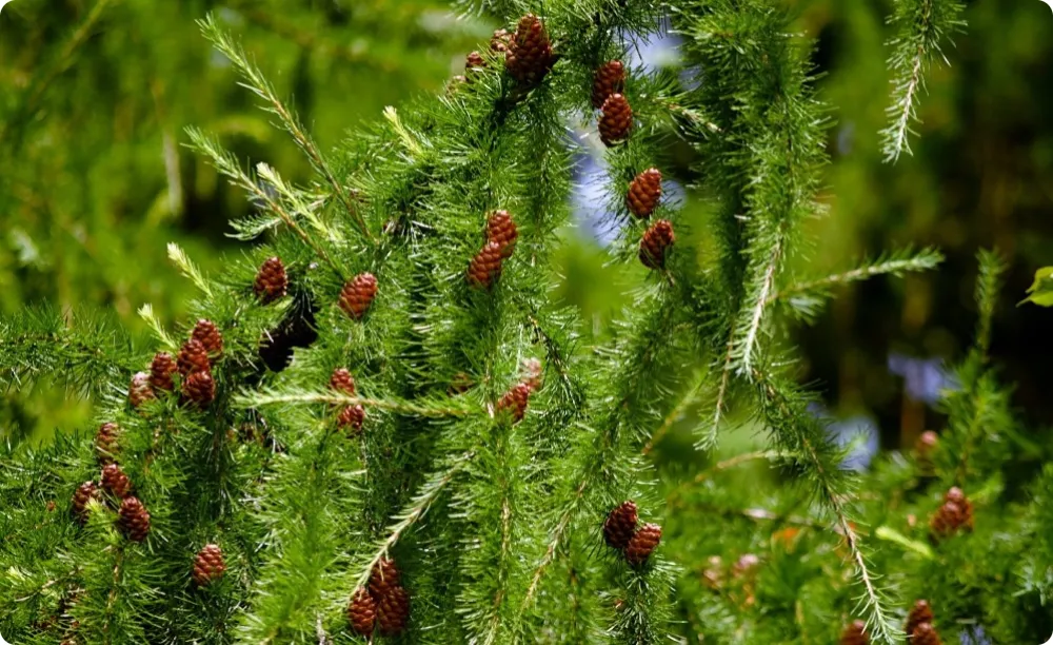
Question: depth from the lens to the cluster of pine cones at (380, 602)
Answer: 74.3 cm.

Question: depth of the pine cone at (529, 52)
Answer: 79.2 cm.

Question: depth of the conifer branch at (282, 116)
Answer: 85.3 cm.

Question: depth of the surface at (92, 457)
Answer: 80.9 cm.

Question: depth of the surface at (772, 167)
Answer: 80.8 cm.

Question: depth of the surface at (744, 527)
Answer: 108.1 cm.

